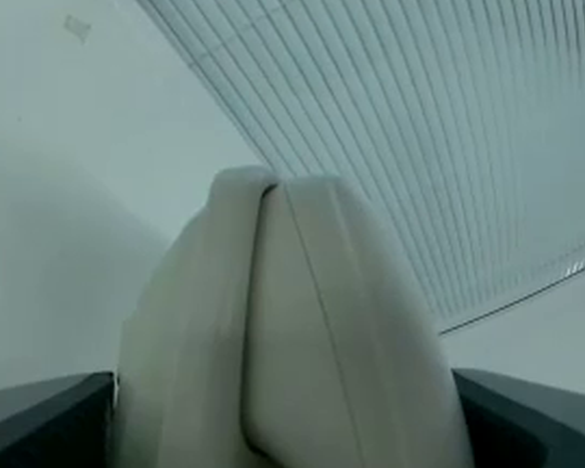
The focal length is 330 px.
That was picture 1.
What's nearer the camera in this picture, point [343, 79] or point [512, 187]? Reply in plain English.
Point [343, 79] is the nearer one.
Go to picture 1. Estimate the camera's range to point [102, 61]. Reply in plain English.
Roughly 232 mm.
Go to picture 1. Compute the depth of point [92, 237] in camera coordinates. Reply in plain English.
165 mm, roughly.
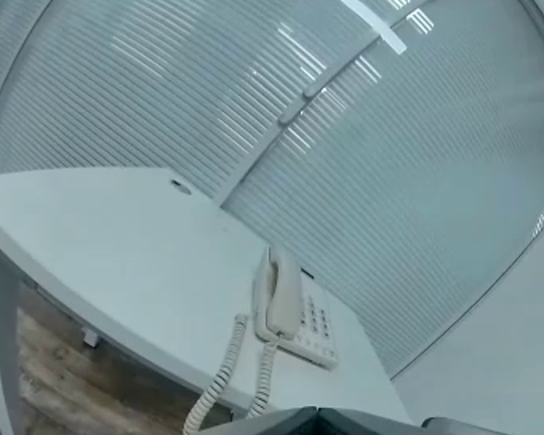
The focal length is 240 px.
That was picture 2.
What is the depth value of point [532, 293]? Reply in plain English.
The depth is 627 mm.
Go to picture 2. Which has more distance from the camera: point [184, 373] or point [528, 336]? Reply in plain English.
point [528, 336]
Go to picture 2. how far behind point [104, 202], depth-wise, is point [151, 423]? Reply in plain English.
The gap is 315 mm.
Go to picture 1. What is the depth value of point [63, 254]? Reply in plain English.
143 mm, roughly.
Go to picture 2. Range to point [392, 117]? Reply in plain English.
Point [392, 117] sits about 761 mm away.
